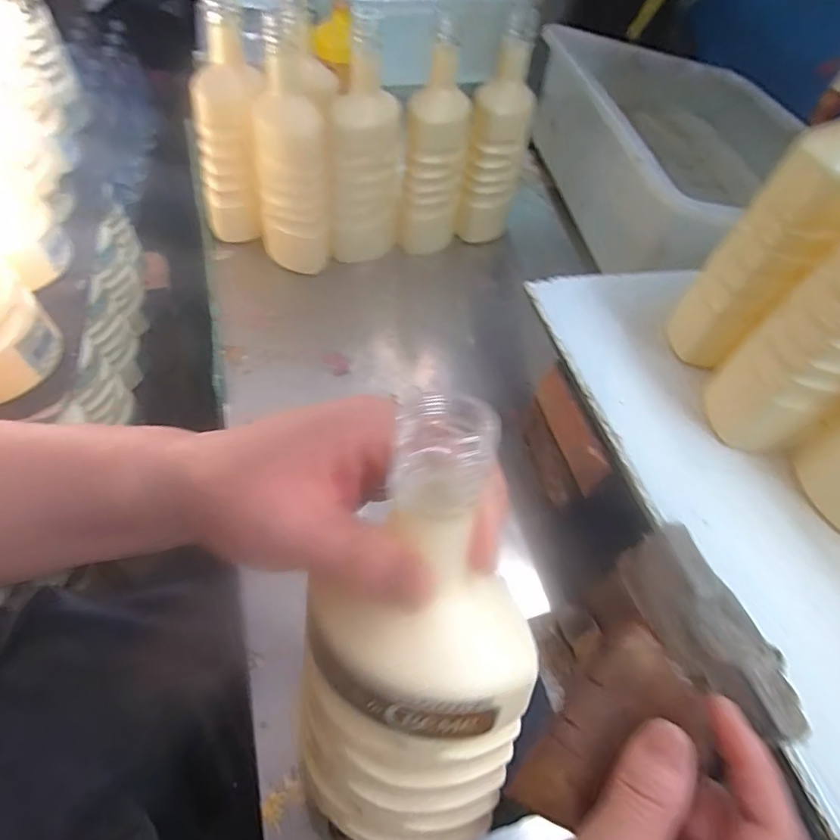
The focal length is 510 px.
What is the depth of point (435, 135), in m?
0.59
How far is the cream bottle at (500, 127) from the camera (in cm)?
65.8
